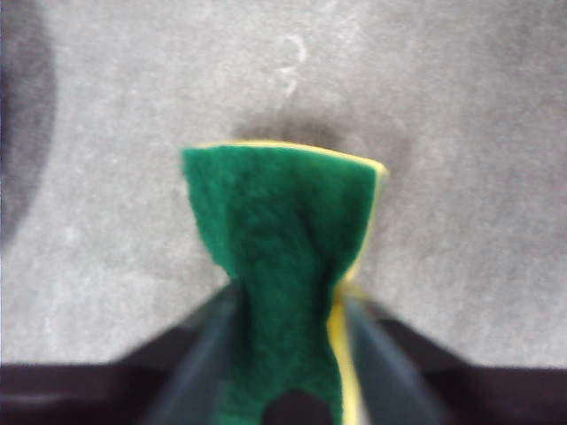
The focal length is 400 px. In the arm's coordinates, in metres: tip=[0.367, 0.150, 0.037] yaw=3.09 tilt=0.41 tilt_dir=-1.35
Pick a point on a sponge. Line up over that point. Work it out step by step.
Sponge: at (282, 210)
Going straight down, the gripper lands at: (290, 288)
Error right in the picture ~ -0.001 m
Error up in the picture ~ 0.026 m
Picture right, in the arm's axes = (cos(yaw), sin(yaw)) = (cos(3.09), sin(3.09)) = (-0.999, 0.052)
Picture up, in the arm's axes = (-sin(yaw), cos(yaw)) = (-0.052, -0.999)
Move = error right * picture right + error up * picture up = -0.001 * (-0.999, 0.052) + 0.026 * (-0.052, -0.999) = (0.000, -0.026) m
New position = tip + move = (0.367, 0.150) + (0.000, -0.026) = (0.367, 0.124) m
Distance to move = sqrt(0.000**2 + (-0.026)**2) = 0.026 m
Lined up before moving (within 0.02 m)? 0.026 >= 0.02, so no
